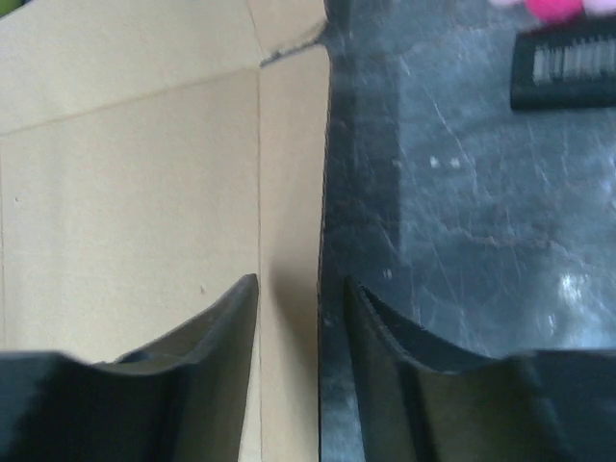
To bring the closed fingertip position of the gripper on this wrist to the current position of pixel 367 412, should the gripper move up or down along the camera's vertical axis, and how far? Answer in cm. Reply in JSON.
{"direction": "down", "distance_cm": 2.5}

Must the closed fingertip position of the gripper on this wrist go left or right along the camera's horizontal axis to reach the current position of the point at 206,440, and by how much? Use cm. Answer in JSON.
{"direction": "left", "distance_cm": 1.7}

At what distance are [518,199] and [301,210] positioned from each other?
7.9 cm

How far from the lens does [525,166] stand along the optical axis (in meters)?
0.12

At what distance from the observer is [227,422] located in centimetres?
8.6

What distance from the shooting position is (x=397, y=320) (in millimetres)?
98

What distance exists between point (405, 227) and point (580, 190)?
0.181ft

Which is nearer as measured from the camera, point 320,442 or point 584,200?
point 584,200

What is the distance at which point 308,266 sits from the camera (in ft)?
0.52

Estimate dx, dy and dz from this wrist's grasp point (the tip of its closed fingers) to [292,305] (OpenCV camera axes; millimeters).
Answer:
(-4, 11, 14)

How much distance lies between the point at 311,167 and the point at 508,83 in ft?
0.24

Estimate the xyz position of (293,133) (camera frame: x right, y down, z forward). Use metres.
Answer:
(-0.006, -0.041, 0.155)

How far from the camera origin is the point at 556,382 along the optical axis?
32 mm

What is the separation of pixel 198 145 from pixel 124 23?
80 mm

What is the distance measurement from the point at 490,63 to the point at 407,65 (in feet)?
0.09

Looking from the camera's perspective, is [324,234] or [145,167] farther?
[145,167]

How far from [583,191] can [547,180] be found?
0.034ft

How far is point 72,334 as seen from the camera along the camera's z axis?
25.4cm

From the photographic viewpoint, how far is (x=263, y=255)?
169 millimetres

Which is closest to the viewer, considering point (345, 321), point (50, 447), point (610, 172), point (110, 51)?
point (50, 447)

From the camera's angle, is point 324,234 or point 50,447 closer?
point 50,447

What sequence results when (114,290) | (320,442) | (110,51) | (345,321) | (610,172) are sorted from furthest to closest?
(114,290)
(110,51)
(320,442)
(345,321)
(610,172)

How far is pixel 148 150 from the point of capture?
0.20m

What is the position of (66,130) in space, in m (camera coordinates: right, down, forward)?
(-0.157, -0.067, 0.244)

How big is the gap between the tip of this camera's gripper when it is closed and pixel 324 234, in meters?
0.02

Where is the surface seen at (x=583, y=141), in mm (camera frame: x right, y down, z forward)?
(84, -27, 112)

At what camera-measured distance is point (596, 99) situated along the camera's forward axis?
0.344 feet
